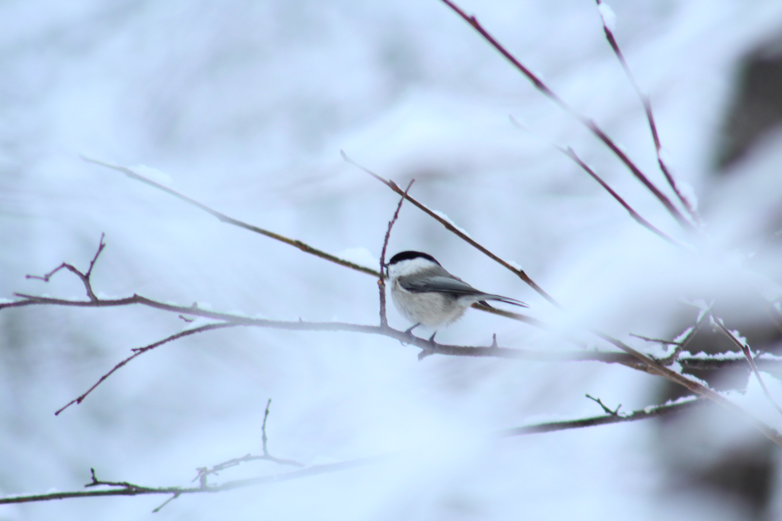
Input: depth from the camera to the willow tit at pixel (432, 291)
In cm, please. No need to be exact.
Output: 41 cm
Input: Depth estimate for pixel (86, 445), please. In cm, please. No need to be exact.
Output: 52 cm
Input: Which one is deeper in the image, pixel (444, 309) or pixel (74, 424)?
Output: pixel (74, 424)
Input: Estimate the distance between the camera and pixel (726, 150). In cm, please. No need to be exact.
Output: 43 cm
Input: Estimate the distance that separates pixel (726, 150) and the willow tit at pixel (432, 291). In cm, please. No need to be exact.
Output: 26 cm
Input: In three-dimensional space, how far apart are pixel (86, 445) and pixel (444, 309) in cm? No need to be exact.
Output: 37 cm
